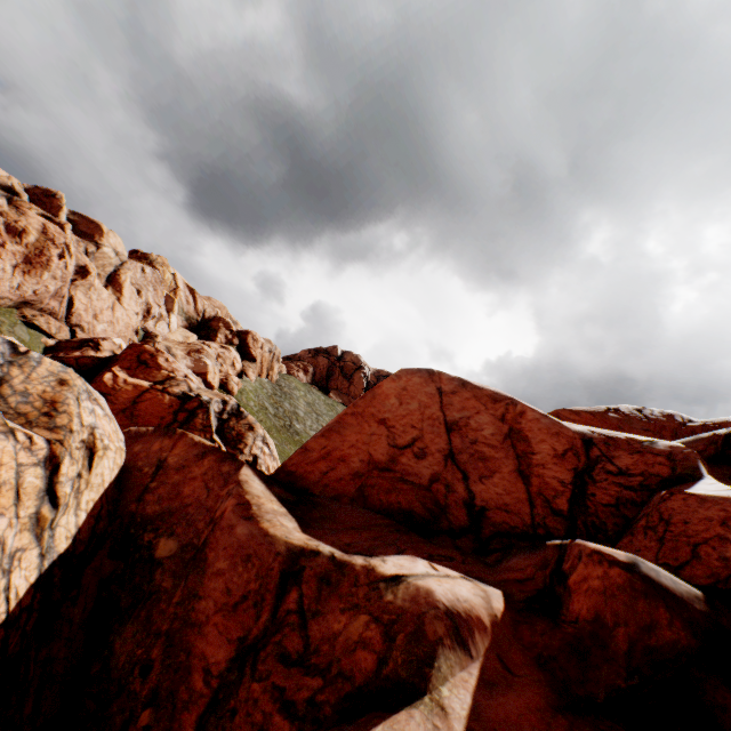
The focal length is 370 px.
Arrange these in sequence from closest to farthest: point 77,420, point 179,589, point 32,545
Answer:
point 32,545
point 179,589
point 77,420

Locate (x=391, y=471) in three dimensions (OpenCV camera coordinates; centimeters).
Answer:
(143, 587, 2031)

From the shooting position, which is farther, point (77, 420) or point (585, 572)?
point (77, 420)

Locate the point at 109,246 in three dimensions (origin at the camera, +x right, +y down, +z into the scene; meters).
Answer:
(-18.98, -8.83, 27.05)

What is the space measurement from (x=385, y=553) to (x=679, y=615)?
718 centimetres

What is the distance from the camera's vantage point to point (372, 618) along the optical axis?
8.56 meters

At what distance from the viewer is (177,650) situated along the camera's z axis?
9633 millimetres

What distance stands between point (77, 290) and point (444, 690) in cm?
2852

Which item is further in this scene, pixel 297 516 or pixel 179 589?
pixel 297 516

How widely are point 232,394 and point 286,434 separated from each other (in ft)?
25.2

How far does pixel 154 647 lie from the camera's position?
395 inches

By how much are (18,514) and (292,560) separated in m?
7.10

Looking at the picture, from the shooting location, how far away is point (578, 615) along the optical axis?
9.71 metres

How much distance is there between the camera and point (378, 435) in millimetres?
21516

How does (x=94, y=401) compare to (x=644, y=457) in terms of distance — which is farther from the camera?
(x=644, y=457)

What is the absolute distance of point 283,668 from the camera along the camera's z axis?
8297 millimetres

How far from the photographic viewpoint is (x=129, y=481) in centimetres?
1456

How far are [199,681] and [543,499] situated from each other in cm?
1527

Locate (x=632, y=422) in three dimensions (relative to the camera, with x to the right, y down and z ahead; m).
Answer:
(19.31, 4.09, 26.47)

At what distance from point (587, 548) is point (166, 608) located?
12222mm

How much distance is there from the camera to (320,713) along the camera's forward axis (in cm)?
734

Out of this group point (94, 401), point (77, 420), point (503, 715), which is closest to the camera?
point (503, 715)

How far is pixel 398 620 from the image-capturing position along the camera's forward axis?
8328mm
